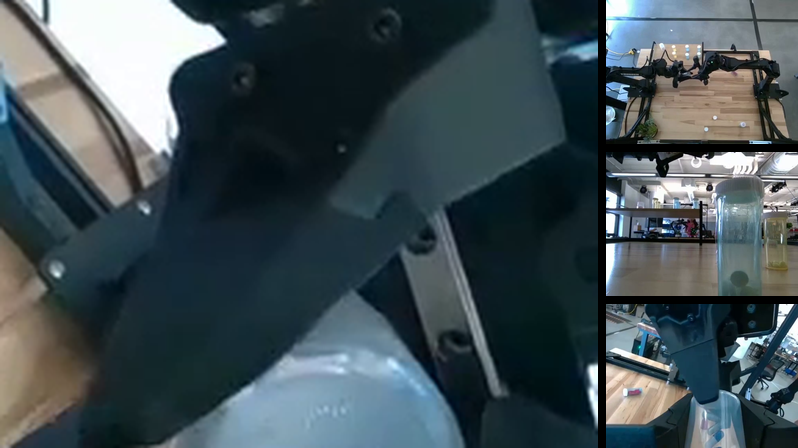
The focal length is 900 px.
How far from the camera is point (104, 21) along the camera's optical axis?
728 mm

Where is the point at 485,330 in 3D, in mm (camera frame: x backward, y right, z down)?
(-140, 29, 17)

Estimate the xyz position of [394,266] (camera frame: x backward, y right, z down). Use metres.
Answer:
(-0.142, 0.015, 0.007)

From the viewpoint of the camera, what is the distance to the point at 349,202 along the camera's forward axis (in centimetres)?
11.6

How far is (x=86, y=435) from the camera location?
0.093 metres

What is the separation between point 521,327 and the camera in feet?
0.463

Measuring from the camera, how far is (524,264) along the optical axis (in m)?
0.141

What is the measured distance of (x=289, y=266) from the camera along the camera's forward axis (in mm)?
111

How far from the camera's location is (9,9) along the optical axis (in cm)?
65.1

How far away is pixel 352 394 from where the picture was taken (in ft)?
0.353

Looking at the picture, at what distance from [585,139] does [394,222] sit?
41mm

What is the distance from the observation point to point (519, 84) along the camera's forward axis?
4.97 inches

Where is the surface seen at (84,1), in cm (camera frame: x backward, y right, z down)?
(-72.2, -17.4, -17.9)
